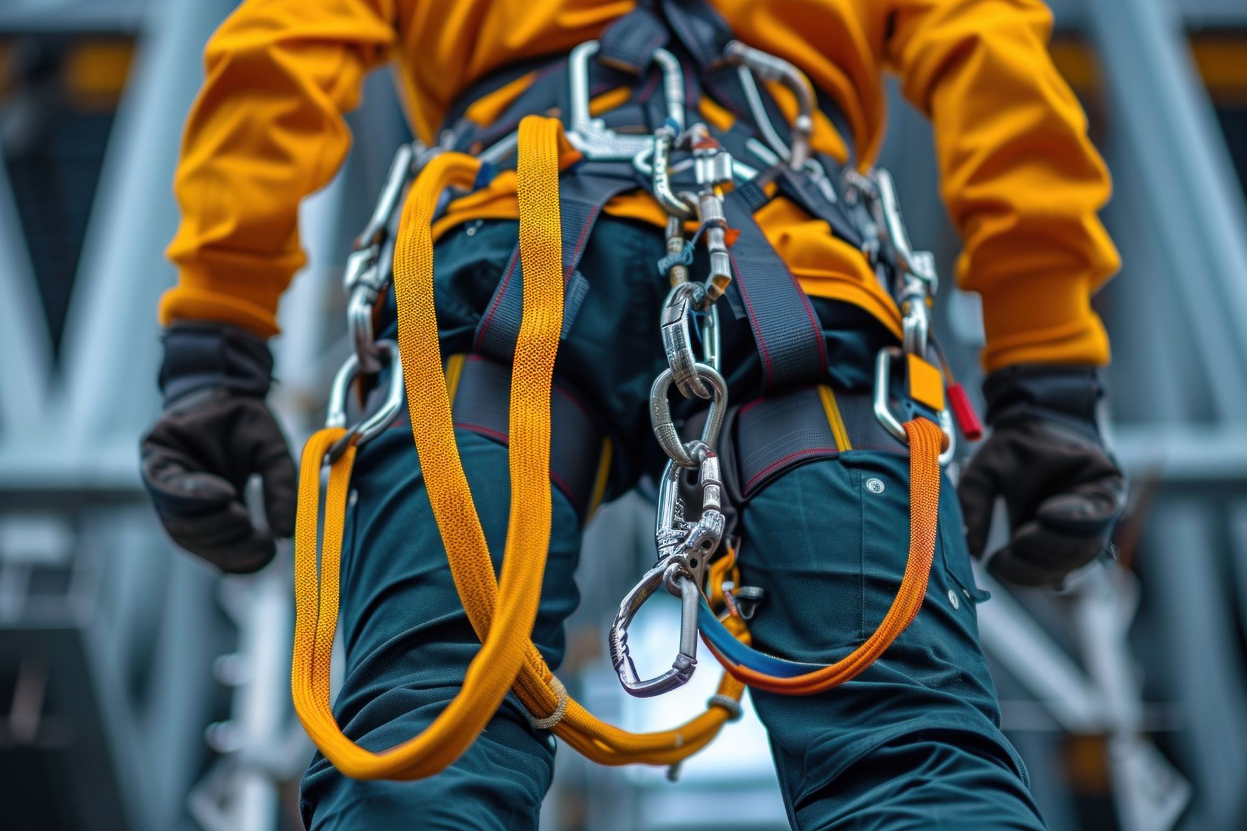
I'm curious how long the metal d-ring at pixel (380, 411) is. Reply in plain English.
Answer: At full length, the metal d-ring at pixel (380, 411) measures close to 0.09 metres.
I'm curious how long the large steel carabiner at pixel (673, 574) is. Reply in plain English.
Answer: At full length, the large steel carabiner at pixel (673, 574) measures close to 0.16 metres.
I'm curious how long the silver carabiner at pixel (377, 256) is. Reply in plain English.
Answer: At full length, the silver carabiner at pixel (377, 256) measures close to 0.16 metres.
